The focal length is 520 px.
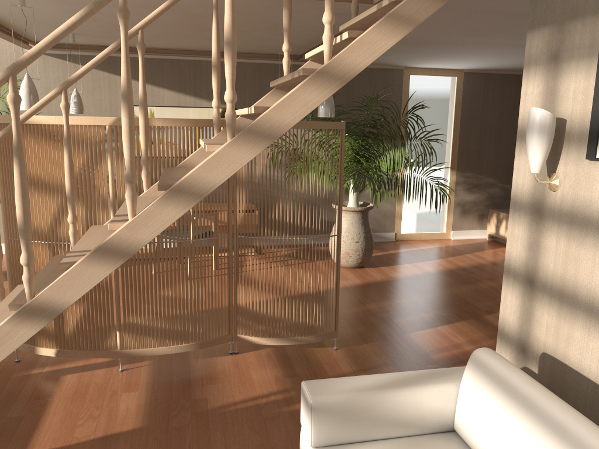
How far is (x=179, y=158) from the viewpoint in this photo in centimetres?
326

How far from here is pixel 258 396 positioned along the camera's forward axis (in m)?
3.13

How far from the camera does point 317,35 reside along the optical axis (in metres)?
5.09

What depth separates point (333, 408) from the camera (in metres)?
2.02

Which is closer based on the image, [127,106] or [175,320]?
[127,106]

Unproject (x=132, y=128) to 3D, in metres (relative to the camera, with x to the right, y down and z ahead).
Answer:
(-0.68, -0.39, 2.12)

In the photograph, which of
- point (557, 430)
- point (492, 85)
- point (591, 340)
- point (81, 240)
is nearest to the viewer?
point (557, 430)

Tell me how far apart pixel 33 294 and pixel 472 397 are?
184 centimetres

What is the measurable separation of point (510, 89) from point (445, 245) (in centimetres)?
244

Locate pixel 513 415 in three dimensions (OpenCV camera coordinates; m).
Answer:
(0.75, 0.67, 1.81)

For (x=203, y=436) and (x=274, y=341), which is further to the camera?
(x=274, y=341)

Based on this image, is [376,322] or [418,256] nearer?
[376,322]

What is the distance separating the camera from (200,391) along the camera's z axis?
3173 millimetres

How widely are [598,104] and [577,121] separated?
0.14 meters

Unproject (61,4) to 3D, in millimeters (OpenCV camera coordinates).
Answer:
(-1814, -1675, 3957)

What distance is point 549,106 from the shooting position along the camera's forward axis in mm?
2269

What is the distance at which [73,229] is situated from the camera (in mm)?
3033

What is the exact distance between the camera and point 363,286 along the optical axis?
17.5ft

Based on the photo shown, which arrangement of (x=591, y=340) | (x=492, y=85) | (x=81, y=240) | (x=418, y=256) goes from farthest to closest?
(x=492, y=85) → (x=418, y=256) → (x=81, y=240) → (x=591, y=340)

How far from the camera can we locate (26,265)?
2.13m

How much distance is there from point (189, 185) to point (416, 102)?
5.57 meters

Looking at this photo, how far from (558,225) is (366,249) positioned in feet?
11.9

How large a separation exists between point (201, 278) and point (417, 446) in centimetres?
189
